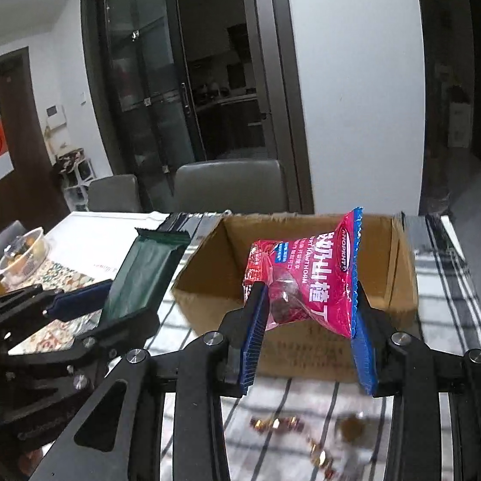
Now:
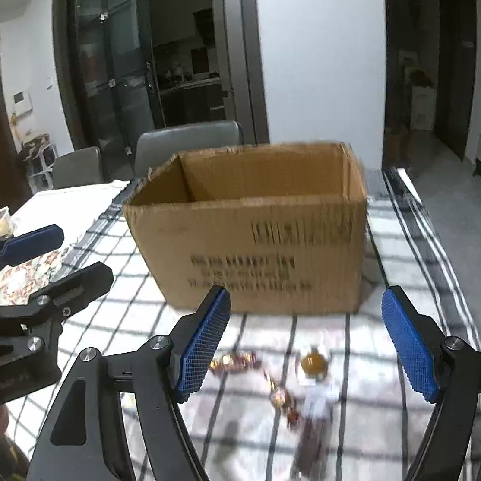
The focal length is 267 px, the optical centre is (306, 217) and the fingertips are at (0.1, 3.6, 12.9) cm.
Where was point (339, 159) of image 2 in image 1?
[388, 233]
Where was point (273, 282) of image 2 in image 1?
[321, 362]
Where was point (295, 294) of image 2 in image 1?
[340, 369]
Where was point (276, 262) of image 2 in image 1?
[325, 350]
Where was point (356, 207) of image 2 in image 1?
[405, 313]
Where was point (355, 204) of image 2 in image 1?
[405, 311]
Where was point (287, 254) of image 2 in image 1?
[336, 346]
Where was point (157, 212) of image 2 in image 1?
[208, 301]
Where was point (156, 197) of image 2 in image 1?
[203, 271]
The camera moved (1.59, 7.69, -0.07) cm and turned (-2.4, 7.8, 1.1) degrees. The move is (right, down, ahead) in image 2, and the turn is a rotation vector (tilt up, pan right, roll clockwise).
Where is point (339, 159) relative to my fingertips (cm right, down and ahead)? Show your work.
In image 1: (388, 233)
Lens distortion: small
Corrected for the turn = (388, 233) rotated by (2.4, -7.8, -1.1) degrees = (350, 220)
Parallax in y = 220 - 159 = 61 px
Pixels from centre = 220 - 217 = 3 px
Depth = (focal length * move down - pixels from centre * move ahead) / parallax = (267 * 7.69 - 3 * (-0.07)) / 61 = (2053.23 - (-0.21)) / 61 = 2053.44 / 61 = 33.7 cm
Right of the camera ~ 4.3 cm
Down from the camera ~ -7.4 cm
Offset = (right, down, depth) - fingertips = (4.3, -7.4, 33.7) - (0.1, 3.6, 12.9) = (4.2, -11.0, 20.8) cm
Between the fingers? no
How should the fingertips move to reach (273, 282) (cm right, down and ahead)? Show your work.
In image 1: (321, 362)
Lens distortion: too large to triangulate
Estimated depth ~ 25.7 cm
Right of the camera = (x - centre x) * depth / focal length = (273 - 306) * 25.7 / 267 = -3.2 cm
Down from the camera = (y - centre y) * depth / focal length = (282 - 217) * 25.7 / 267 = 6.3 cm
Offset = (right, down, depth) - fingertips = (-3.2, 6.3, 25.7) - (0.1, 3.6, 12.9) = (-3.3, 2.7, 12.8) cm
Between the fingers? no
